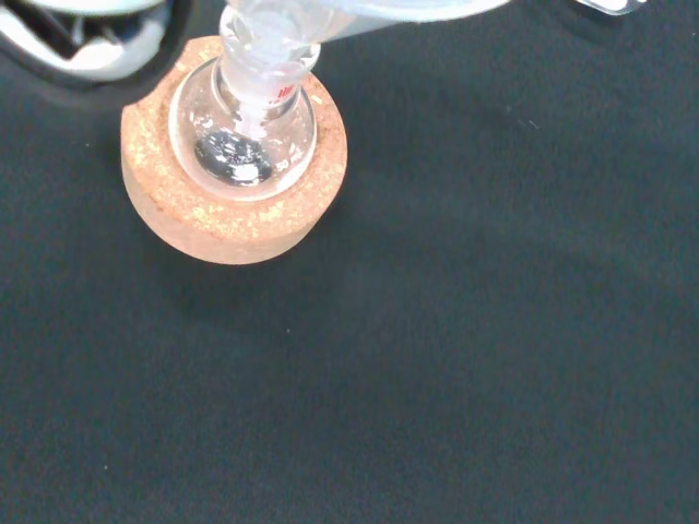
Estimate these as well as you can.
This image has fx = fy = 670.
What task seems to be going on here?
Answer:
Handling lab glassware, perhaps filling a flask
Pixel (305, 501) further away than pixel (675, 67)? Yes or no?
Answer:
No
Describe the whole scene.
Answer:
A clear glass flask sits in a round cork ring on a dark surface, with a clear piece at its neck. Pale, partly cut-off objects show along the top edge, including a dark-rimmed one at the top left. Most of the dark surface is empty.
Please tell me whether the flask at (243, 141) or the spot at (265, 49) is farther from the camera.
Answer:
The flask
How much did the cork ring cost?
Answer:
The photo can't show what the cork ring cost.
